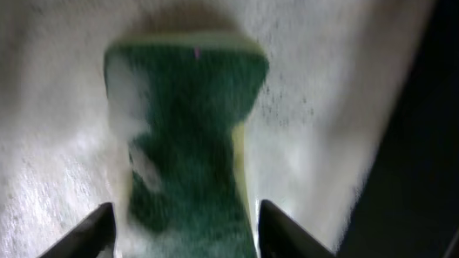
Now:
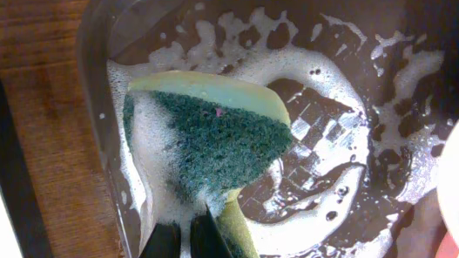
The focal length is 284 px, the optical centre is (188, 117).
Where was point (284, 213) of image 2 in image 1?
out of view
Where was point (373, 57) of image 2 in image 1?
out of view
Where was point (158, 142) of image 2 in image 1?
moved
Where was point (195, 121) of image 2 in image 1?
moved
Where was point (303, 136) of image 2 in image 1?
out of view
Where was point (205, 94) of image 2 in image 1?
moved
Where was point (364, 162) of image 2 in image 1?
out of view
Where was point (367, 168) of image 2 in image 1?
out of view
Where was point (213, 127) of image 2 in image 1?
moved
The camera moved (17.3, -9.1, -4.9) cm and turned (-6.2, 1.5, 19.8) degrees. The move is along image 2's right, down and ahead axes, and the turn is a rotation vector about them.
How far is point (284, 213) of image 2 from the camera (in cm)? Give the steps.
Same point in image 1: out of view, so can't triangulate
Depth by eye ≈ 20.4 cm
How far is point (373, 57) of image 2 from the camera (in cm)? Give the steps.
Same point in image 1: out of view, so can't triangulate
Depth by eye ≈ 17.6 cm
